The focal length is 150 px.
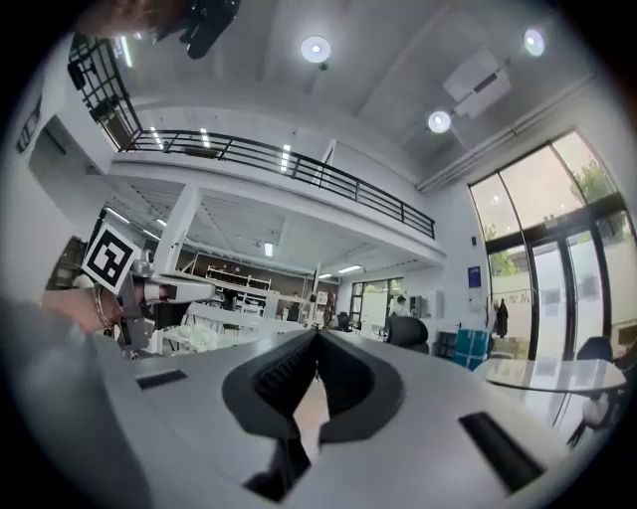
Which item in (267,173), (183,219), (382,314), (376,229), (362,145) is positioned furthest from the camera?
(382,314)

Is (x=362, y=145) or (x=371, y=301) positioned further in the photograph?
(x=371, y=301)

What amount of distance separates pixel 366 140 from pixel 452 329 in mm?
5399

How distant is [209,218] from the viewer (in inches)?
130.47

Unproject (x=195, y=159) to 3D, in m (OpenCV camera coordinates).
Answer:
(-2.034, -1.574, 1.770)

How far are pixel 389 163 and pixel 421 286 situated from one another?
3.66 meters

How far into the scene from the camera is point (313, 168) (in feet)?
8.84

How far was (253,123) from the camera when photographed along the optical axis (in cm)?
401.6

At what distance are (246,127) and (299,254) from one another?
16.815ft

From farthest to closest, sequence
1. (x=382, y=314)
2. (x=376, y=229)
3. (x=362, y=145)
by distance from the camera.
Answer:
(x=382, y=314)
(x=362, y=145)
(x=376, y=229)

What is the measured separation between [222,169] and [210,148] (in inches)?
43.96

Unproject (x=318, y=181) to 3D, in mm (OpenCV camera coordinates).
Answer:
(-50, -1600, 3021)

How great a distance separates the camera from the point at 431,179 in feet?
11.48

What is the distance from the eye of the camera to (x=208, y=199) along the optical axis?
260.4 centimetres

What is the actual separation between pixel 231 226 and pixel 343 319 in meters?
5.32

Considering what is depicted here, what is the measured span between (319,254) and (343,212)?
8.731 feet

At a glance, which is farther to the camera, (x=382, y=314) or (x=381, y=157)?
(x=382, y=314)

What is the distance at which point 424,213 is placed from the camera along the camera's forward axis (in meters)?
3.89

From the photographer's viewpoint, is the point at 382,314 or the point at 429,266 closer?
the point at 429,266

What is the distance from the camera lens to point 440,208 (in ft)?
11.90

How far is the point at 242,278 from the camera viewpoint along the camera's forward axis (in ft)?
21.99

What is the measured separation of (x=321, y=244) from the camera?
13.386 ft

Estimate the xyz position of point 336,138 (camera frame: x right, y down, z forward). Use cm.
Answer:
(43.3, -307.0, 332.5)
